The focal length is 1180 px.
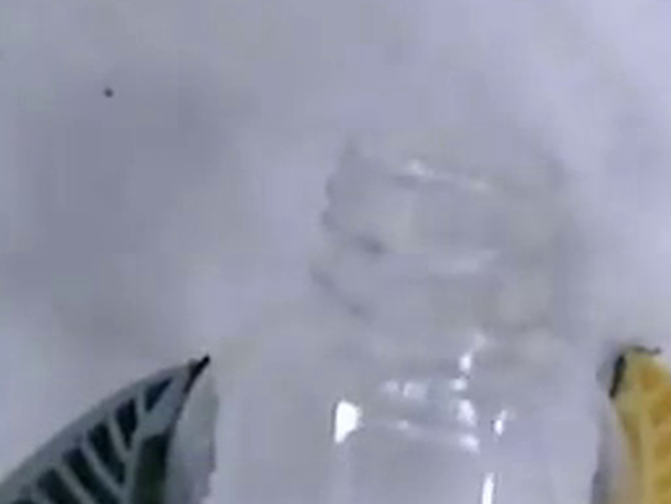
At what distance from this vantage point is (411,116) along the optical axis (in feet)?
0.42

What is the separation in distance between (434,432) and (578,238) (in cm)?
2.8

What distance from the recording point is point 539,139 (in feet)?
0.42

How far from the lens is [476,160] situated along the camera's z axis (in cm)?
12.8

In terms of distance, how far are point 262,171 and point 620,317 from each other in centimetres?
4.4

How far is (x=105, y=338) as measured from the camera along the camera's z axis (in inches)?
5.21

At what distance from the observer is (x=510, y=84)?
0.415 feet

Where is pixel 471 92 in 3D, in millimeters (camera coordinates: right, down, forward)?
(15, -17, 127)

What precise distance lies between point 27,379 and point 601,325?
6.5 cm

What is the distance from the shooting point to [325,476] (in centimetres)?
13.8

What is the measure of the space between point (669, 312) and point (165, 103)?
0.200 feet

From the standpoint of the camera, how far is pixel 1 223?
12.9 cm

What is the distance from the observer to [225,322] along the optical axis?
0.13 metres

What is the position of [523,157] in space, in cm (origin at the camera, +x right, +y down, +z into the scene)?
(2.1, -1.0, 12.8)
